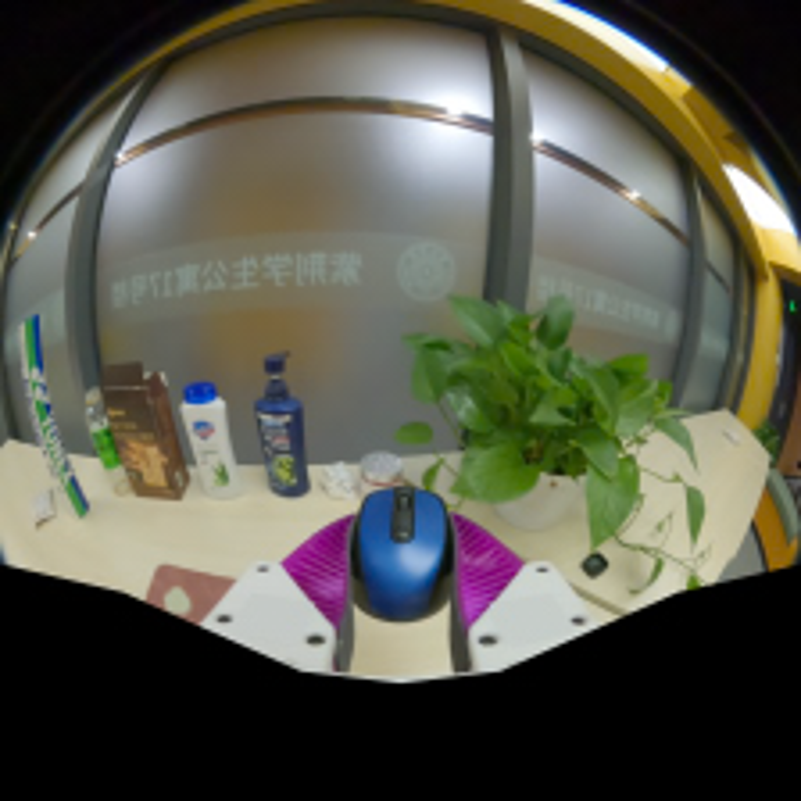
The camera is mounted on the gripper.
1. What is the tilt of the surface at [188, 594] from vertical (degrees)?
90°
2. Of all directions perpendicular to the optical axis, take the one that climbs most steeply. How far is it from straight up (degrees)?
23°
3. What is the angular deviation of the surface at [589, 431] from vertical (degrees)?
80°
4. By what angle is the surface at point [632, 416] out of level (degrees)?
47°
